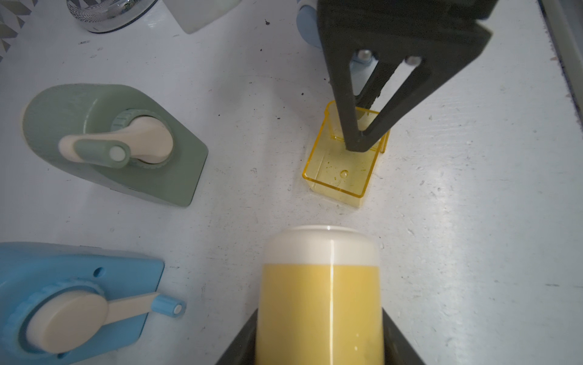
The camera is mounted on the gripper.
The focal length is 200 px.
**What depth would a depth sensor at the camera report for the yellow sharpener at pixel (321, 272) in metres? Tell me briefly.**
Looks like 0.068 m.

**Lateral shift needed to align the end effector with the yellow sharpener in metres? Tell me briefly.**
Should be 0.004 m to the right.

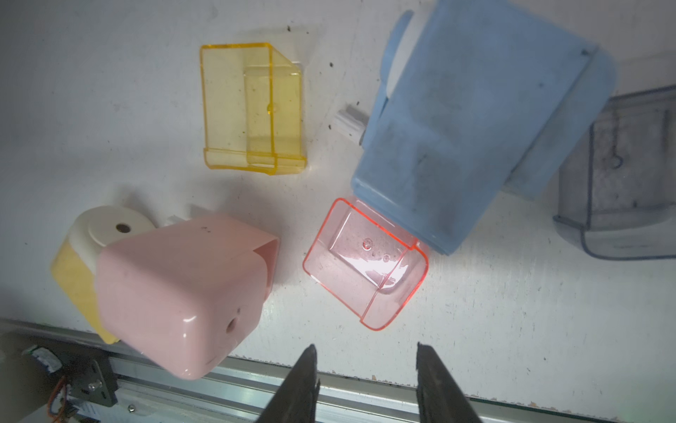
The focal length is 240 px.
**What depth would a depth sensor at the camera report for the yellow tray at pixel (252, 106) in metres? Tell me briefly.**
Looks like 0.155 m.

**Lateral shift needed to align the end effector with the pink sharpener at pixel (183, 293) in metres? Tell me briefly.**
Should be 0.085 m to the left.

